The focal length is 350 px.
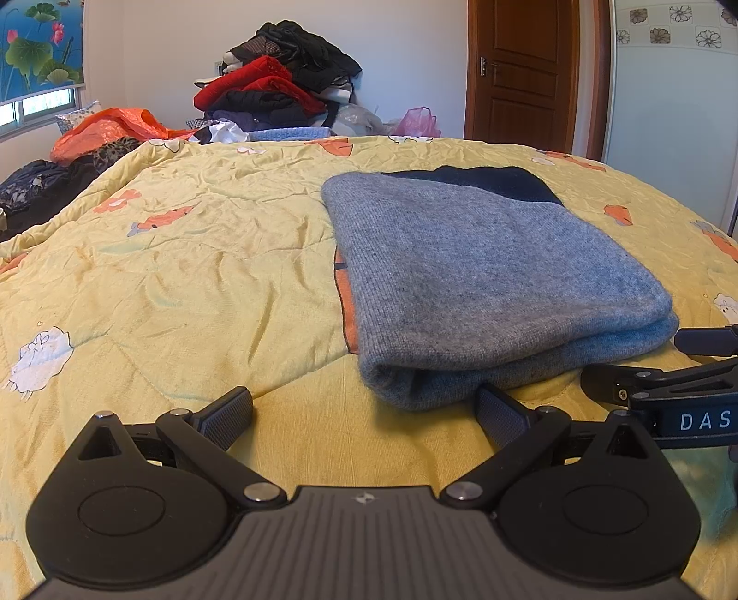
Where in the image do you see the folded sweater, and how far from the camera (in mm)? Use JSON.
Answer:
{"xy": [489, 277], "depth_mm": 187}

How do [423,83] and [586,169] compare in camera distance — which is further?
[423,83]

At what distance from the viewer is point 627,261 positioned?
172 mm

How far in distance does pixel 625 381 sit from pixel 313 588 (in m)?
0.139

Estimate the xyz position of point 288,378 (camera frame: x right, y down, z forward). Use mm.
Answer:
(-36, 34, 160)

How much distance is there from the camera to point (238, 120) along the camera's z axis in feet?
4.667

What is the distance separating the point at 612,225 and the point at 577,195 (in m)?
0.110

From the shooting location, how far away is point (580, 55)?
1662 millimetres

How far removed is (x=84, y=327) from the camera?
0.179 m

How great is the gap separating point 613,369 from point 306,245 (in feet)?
0.756

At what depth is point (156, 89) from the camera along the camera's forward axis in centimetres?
191.3

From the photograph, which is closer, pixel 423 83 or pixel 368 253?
pixel 368 253

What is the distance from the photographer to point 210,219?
32.2 centimetres

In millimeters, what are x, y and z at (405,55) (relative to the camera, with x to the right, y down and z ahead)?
(282, -1697, 1870)

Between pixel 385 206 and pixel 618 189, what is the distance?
0.564 metres

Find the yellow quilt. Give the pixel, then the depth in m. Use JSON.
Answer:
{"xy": [185, 259], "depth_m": 0.255}

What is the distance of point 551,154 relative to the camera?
717mm

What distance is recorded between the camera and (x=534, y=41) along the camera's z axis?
1.675 m

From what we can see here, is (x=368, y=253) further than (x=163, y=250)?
No
